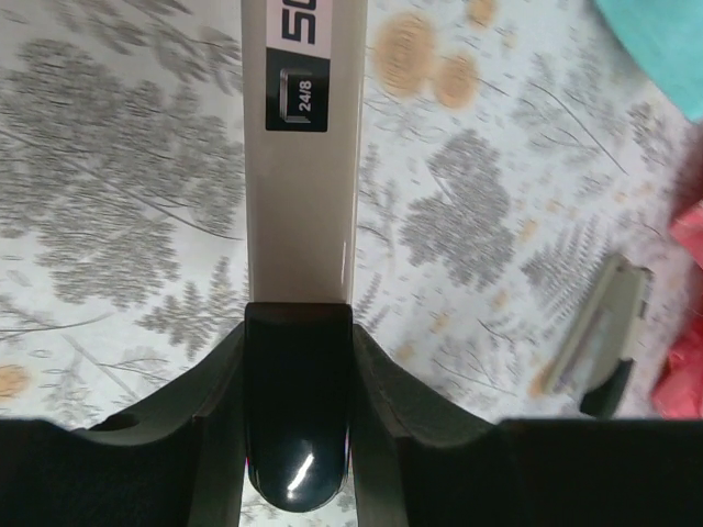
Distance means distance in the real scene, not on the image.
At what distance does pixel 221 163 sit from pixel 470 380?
0.961ft

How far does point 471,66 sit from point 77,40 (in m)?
0.201

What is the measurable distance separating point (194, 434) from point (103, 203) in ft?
0.531

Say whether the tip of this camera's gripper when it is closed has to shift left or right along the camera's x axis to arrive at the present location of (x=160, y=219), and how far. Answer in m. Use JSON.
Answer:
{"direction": "left", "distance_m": 0.071}

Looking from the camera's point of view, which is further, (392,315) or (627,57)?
(627,57)

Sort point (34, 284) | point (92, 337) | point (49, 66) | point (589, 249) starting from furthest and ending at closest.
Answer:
point (589, 249) → point (92, 337) → point (34, 284) → point (49, 66)

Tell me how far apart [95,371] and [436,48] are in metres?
0.241

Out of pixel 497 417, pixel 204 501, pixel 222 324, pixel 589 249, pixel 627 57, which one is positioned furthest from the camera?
pixel 497 417

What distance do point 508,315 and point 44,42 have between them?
0.359 m

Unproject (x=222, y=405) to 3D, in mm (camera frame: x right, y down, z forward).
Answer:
(-22, 24, 79)

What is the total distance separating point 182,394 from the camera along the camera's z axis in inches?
3.28

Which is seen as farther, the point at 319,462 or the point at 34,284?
the point at 34,284

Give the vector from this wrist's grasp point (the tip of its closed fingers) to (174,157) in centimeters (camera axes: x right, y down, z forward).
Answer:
(-6.2, -6.7, 5.3)

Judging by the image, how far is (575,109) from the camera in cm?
33.7

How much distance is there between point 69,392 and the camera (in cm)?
21.7

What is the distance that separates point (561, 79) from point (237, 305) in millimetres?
251

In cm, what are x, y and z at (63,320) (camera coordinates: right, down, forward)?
(-13.1, 2.6, 20.1)

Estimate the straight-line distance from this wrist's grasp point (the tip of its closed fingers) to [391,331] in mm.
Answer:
186

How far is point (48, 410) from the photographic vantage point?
0.214 metres

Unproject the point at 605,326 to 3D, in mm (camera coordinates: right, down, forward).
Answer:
(230, 58, 450)

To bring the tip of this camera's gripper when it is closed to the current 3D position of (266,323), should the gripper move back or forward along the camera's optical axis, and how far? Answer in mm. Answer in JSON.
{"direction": "back", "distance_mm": 45}

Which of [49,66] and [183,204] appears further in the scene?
[183,204]

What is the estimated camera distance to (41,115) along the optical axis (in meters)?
0.167

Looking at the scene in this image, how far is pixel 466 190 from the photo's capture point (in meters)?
0.311

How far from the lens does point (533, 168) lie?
1.111 ft

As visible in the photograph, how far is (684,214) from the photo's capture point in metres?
0.497

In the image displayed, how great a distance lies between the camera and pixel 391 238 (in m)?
0.292
